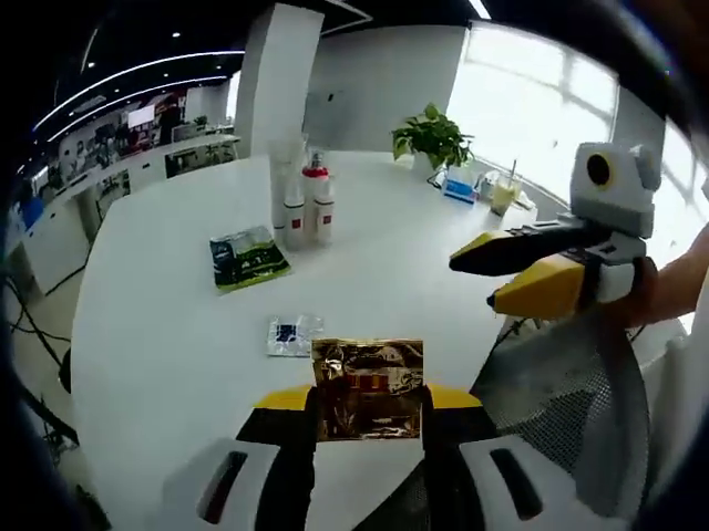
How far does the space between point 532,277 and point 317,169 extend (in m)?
0.343

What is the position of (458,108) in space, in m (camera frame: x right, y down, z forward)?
(0.973, -1.800, 1.828)

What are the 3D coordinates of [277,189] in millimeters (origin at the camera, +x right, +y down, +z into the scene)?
(-136, -140, 325)

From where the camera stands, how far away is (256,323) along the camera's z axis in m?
0.250

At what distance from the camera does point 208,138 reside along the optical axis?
1839mm

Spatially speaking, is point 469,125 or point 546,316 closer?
point 546,316

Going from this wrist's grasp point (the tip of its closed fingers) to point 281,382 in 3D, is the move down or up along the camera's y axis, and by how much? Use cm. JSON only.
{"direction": "down", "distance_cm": 4.9}

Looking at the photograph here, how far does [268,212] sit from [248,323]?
309 millimetres

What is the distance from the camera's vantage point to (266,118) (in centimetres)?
199.1

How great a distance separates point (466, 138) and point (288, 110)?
218.4cm

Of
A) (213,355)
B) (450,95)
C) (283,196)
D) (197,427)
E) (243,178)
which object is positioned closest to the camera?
(197,427)

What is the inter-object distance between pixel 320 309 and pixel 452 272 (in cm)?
25.3

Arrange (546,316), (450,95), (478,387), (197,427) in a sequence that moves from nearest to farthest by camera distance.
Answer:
(546,316)
(197,427)
(478,387)
(450,95)

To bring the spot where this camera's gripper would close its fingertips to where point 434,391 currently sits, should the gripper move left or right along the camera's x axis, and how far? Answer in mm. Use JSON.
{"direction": "right", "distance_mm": 34}

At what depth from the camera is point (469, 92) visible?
5.428 ft

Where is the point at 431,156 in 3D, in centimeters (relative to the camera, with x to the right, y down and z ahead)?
(30.0, -56.1, 92.7)

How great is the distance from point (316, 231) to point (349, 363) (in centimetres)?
30.8

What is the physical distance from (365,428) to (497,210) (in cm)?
96.8

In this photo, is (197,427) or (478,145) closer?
(197,427)

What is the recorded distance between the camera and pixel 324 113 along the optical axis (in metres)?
2.699

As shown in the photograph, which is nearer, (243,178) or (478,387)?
(478,387)

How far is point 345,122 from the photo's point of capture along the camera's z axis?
102.71 inches

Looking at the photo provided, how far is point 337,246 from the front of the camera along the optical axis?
408 millimetres

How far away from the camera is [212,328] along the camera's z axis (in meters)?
0.228

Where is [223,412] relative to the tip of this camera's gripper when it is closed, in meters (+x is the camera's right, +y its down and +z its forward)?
(-0.128, 0.071, 0.037)

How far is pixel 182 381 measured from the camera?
0.167 metres

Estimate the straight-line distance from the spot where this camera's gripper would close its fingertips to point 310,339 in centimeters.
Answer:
13.9
